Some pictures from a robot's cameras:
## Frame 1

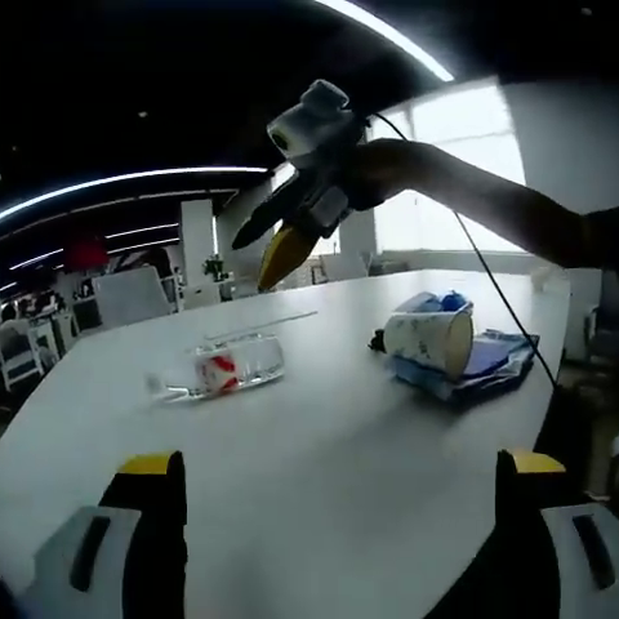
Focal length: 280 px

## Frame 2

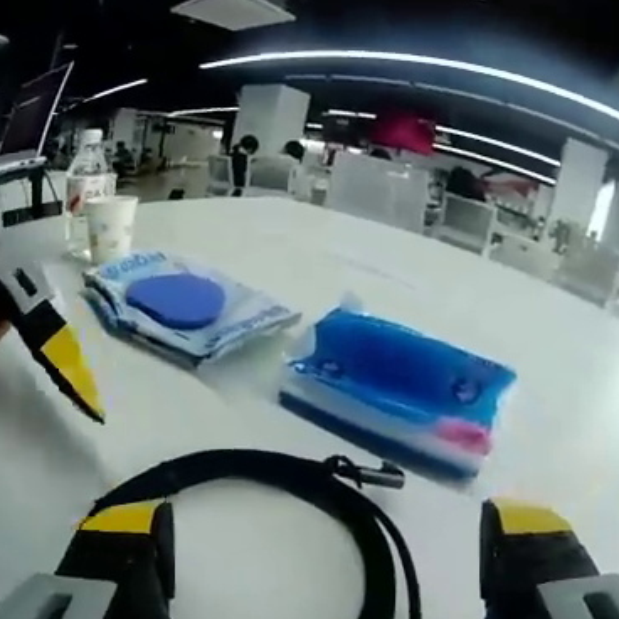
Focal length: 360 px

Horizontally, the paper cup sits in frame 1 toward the right.
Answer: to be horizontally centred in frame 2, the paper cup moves right.
